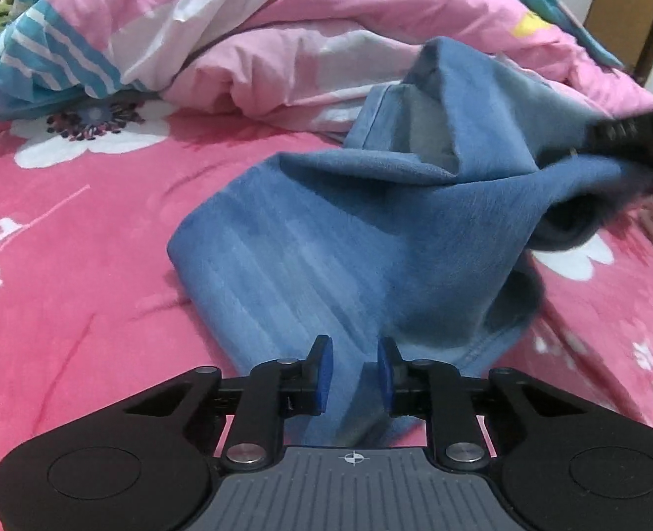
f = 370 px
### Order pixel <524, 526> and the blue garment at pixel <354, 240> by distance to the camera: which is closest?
pixel <524, 526>

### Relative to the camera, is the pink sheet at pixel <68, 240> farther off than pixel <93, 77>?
no

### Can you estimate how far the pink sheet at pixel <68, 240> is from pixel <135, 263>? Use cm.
6.4

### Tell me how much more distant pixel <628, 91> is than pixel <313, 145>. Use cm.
7.2

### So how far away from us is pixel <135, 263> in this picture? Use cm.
22.4

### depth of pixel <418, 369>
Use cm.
10.2

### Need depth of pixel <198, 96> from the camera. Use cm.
35.4

